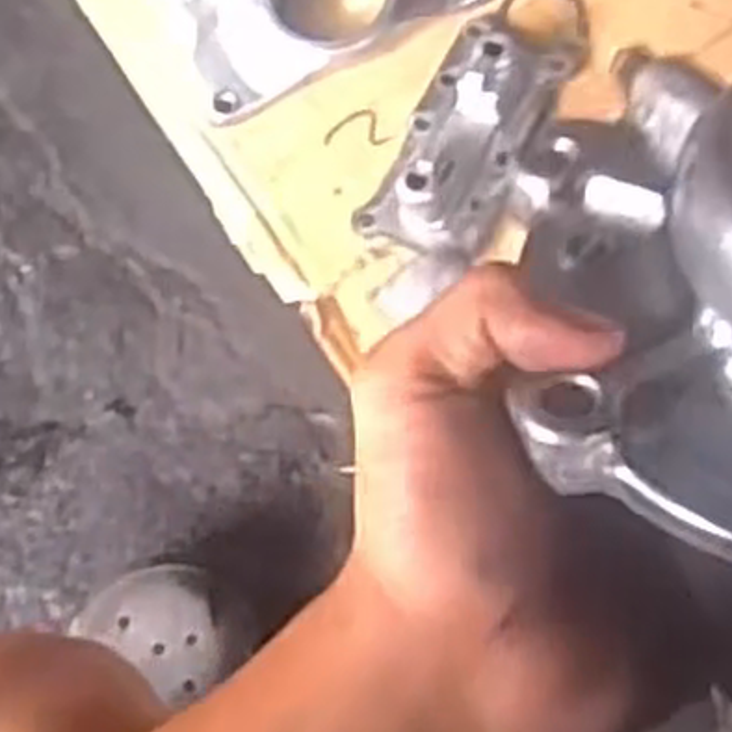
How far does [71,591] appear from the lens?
83.5cm

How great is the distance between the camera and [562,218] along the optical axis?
34.0cm

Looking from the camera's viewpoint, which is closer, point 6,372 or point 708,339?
point 708,339

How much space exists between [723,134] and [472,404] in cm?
8.1

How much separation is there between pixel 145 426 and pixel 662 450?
0.602m

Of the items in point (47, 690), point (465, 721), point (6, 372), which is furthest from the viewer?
point (6, 372)

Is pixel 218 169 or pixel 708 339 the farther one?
pixel 218 169

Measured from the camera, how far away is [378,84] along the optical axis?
86.5cm

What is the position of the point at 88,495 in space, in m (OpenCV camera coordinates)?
(-0.169, 0.078, 0.847)

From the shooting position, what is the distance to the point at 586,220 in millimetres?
338

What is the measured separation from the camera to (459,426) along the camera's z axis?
0.947ft

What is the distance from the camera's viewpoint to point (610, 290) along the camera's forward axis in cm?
31.8

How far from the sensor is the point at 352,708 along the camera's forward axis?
0.285 m

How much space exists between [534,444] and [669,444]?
0.028 m

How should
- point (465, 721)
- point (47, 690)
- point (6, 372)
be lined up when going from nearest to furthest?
point (465, 721), point (47, 690), point (6, 372)

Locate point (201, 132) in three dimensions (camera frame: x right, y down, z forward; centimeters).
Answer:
(-10.6, -15.1, 87.9)

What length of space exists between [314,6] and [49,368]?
285 mm

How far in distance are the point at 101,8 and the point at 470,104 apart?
0.861 feet

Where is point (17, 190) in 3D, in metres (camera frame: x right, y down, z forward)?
(-0.227, -0.115, 0.896)

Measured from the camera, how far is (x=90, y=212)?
887 mm

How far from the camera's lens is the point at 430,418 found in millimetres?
287

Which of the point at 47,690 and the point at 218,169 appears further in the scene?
the point at 218,169

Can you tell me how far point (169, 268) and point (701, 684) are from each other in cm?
40.6
